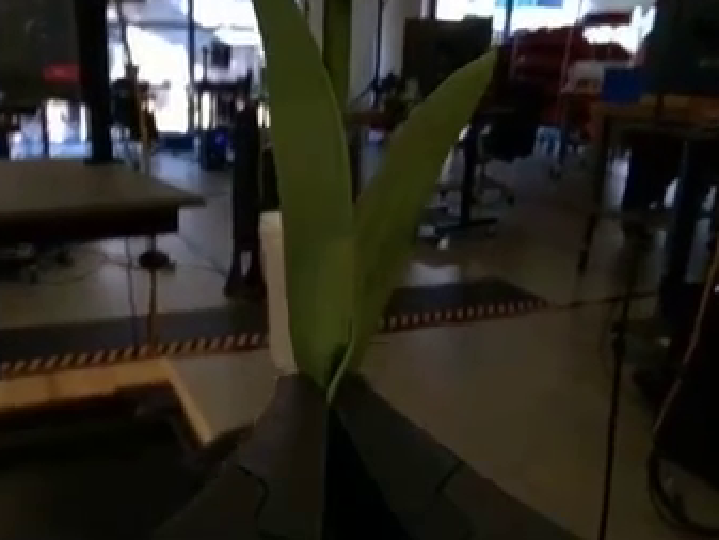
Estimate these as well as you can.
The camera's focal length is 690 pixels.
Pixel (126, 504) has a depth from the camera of 55.4 centimeters.
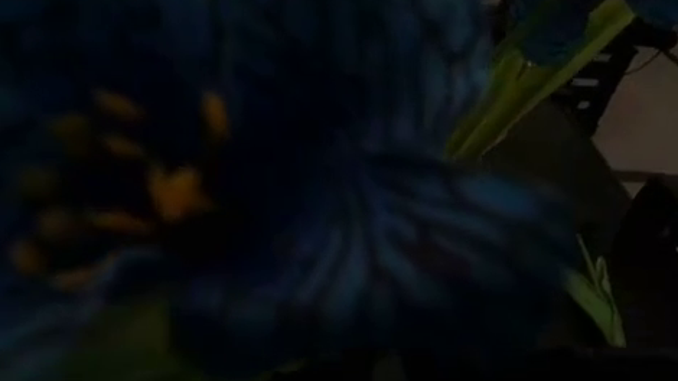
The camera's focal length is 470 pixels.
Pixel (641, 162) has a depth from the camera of 199.0 centimeters.
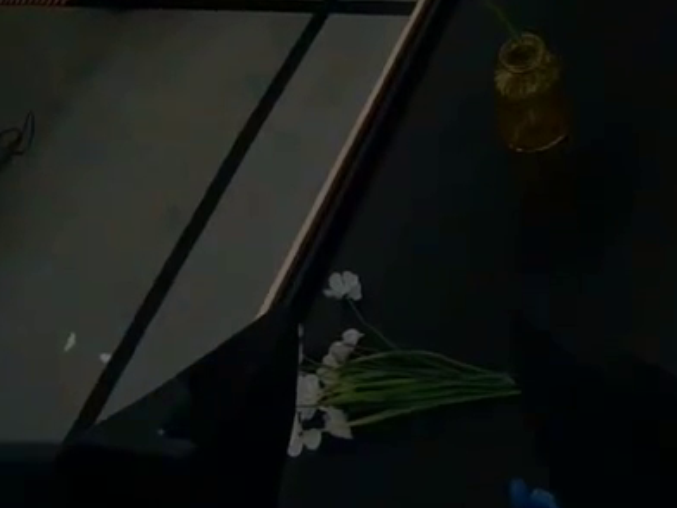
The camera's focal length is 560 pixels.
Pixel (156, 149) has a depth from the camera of 205.2 centimeters.
